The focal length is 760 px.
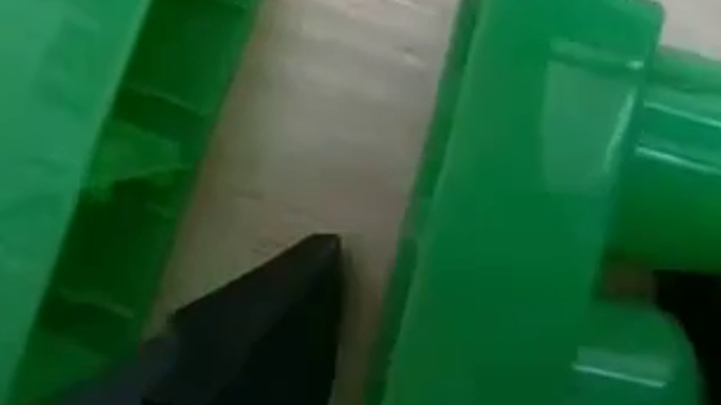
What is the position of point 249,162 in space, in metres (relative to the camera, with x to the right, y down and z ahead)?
(-0.014, -0.005, 0.102)

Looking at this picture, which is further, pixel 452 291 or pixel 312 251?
pixel 312 251

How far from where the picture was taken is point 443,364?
0.247 ft

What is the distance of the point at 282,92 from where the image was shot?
0.100 metres

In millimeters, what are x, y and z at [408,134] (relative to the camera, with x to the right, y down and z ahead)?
(7, -9, 99)

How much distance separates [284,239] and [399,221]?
0.051 ft

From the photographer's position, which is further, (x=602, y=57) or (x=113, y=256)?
(x=113, y=256)

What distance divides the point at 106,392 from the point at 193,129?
0.132 ft

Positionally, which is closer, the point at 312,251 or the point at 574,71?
the point at 574,71

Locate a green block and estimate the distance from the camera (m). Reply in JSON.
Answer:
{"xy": [544, 268], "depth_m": 0.074}

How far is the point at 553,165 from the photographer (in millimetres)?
72

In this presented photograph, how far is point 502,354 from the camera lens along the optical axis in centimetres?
7.5

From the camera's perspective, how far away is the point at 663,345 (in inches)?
3.30

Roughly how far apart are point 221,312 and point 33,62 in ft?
0.103

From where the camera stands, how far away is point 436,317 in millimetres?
75

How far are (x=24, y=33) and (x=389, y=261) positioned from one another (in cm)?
5.1

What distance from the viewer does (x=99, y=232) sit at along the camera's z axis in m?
0.098

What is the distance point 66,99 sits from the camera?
0.079 meters
